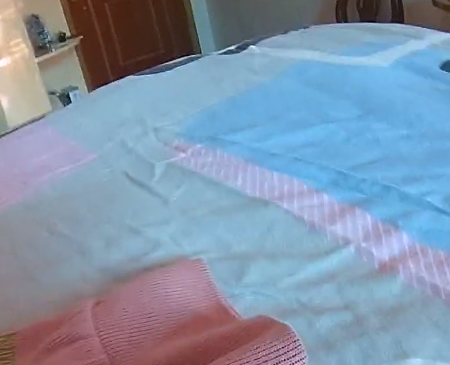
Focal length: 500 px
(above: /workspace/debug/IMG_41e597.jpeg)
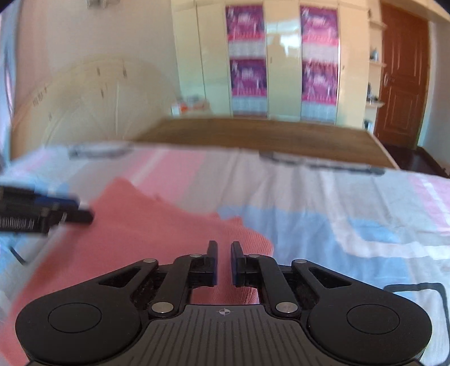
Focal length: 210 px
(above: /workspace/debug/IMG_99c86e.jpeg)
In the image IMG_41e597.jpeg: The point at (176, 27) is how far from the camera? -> About 3.35 meters.
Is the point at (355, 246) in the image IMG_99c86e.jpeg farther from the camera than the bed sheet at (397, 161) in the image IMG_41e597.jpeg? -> No.
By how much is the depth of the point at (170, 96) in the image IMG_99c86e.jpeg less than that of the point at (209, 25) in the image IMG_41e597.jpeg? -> 1.22 meters.
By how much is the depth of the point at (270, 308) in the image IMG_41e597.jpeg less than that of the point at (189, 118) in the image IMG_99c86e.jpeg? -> 1.82 meters.
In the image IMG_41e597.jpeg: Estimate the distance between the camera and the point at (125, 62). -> About 3.19 meters.
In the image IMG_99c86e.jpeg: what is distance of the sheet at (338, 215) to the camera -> About 0.26 meters.
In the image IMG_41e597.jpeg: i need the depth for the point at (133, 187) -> About 0.31 meters.
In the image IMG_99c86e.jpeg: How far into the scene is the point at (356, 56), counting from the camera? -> About 1.65 meters.
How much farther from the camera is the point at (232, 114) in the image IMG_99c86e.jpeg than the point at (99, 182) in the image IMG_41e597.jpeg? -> 2.13 meters.
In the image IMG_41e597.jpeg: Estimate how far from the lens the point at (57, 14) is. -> About 2.82 meters.
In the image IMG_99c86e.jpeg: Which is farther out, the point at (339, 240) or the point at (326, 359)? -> The point at (339, 240).
